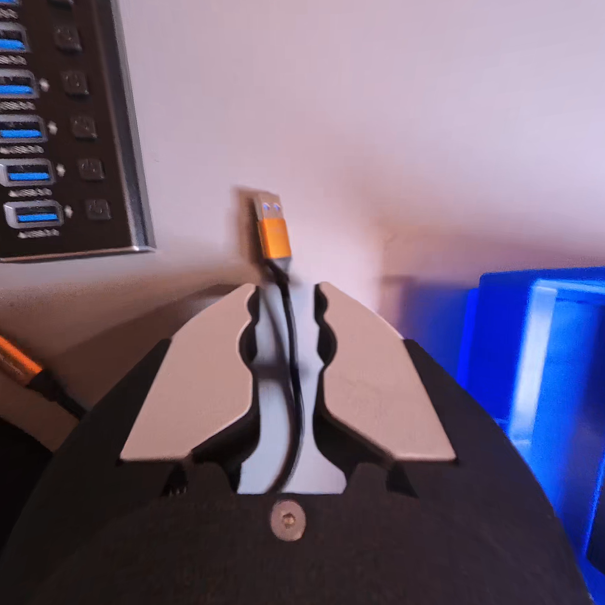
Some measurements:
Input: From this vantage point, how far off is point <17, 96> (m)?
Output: 0.095m.
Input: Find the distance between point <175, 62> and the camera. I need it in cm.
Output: 12.8cm.
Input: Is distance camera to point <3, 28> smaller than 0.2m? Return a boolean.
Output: True
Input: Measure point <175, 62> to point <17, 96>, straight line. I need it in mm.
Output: 61mm.
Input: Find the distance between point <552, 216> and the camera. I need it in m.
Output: 0.191m.
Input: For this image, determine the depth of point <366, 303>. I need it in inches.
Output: 6.5in.
